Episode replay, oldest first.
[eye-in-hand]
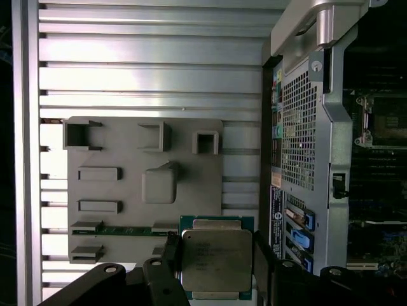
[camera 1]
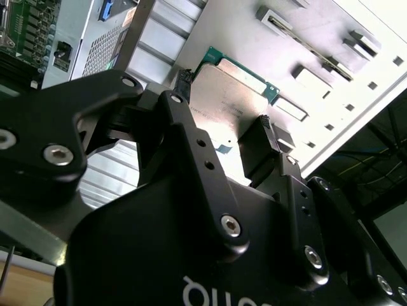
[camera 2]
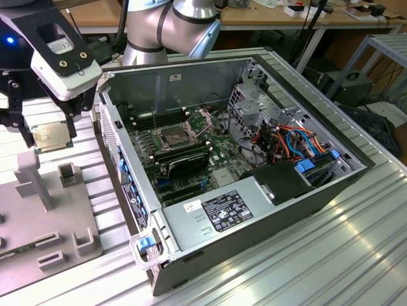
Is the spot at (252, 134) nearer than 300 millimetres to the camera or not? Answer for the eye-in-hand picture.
no

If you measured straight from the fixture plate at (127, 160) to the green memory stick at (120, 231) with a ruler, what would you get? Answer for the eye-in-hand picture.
Around 97 millimetres.

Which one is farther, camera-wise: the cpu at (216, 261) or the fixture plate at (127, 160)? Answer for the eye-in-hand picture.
It's the fixture plate.

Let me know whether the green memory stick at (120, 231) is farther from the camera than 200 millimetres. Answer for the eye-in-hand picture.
yes

